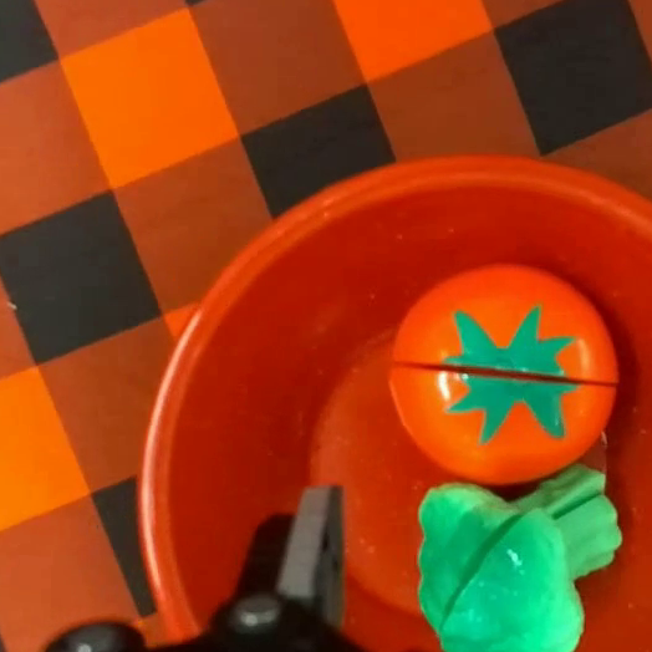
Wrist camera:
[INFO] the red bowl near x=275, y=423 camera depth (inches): 10.1
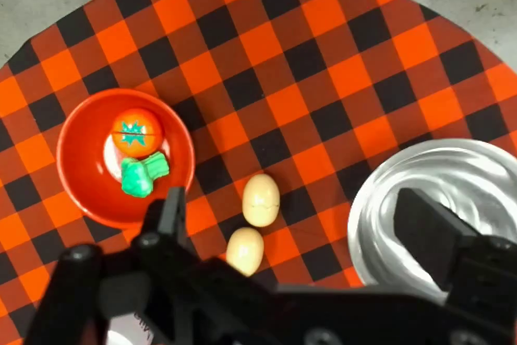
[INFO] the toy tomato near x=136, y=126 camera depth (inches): 17.2
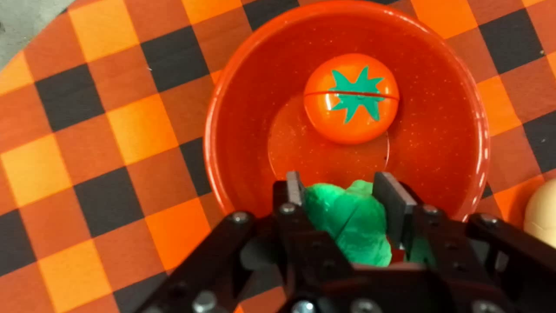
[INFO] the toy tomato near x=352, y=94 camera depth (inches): 7.5
